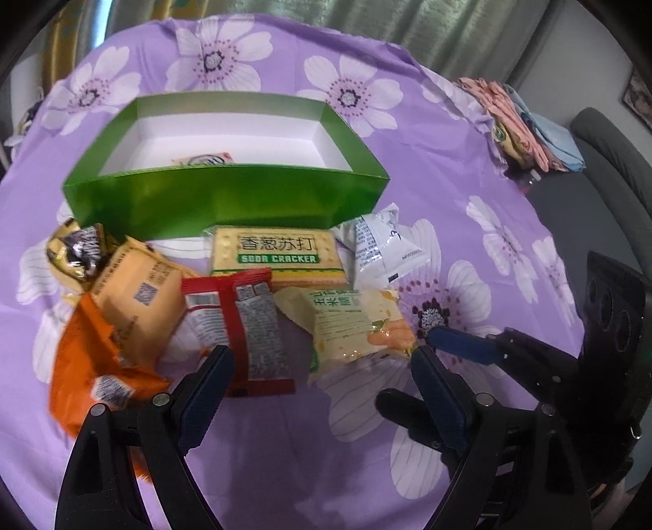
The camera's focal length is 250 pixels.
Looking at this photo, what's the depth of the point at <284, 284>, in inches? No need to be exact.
Close to 7 in.
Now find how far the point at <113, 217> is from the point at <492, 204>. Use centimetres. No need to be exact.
About 70 cm apart.
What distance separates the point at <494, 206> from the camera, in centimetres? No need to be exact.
50 cm, roughly.
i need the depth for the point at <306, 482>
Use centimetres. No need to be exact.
Depth: 11 cm.
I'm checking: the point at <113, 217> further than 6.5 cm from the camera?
Yes.
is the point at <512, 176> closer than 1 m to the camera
Yes.
